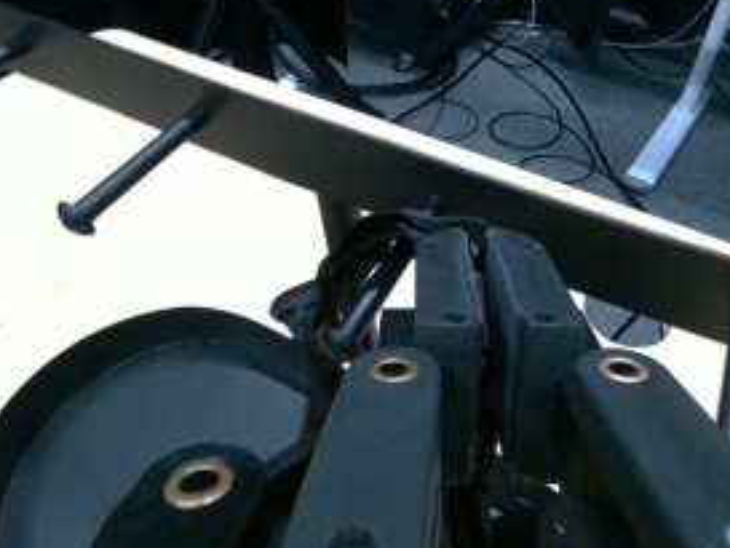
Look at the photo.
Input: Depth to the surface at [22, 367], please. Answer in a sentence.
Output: Its depth is about 13.2 inches.
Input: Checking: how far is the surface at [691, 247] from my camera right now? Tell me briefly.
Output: Estimated at 4.0 inches.
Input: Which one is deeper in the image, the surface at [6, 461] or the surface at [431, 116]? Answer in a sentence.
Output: The surface at [431, 116] is more distant.
